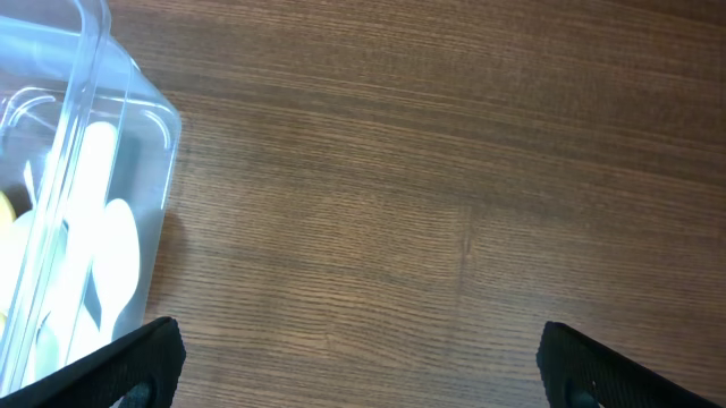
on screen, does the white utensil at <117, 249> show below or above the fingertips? Above.
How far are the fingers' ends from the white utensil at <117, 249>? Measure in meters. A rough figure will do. 0.17 meters.
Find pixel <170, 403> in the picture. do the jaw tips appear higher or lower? Higher.
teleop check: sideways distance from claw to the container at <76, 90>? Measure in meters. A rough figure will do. 0.10 meters to the left.
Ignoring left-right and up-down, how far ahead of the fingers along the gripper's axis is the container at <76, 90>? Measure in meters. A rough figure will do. 0.06 meters.
